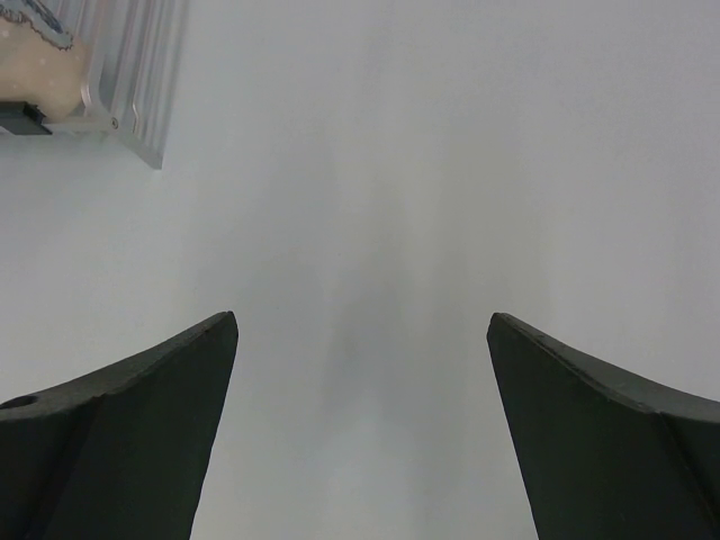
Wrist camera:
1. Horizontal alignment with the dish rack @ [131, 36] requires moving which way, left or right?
Left
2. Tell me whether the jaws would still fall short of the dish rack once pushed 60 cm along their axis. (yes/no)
No
